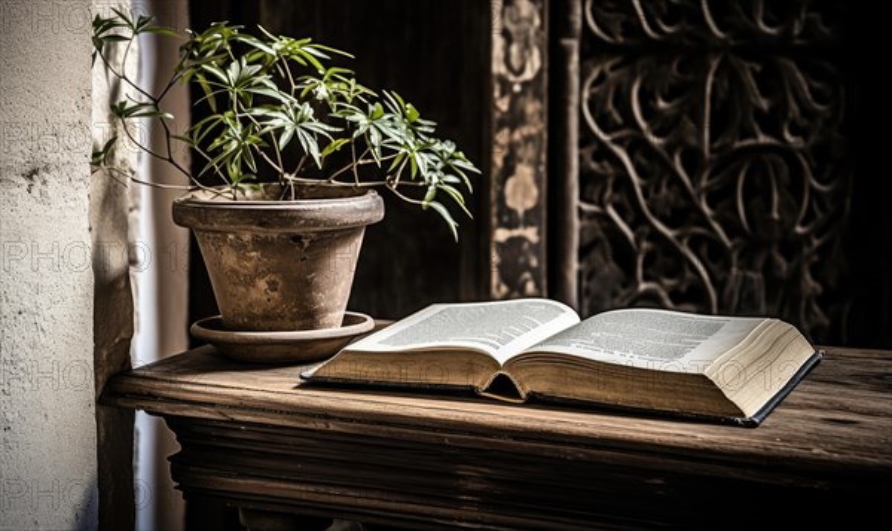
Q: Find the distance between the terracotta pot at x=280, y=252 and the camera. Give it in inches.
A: 48.0 inches.
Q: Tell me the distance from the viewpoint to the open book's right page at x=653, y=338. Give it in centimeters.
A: 119.0 centimeters.
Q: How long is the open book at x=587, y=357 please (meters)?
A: 0.350 meters.
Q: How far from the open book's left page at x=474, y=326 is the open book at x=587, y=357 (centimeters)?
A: 13.1 centimeters.
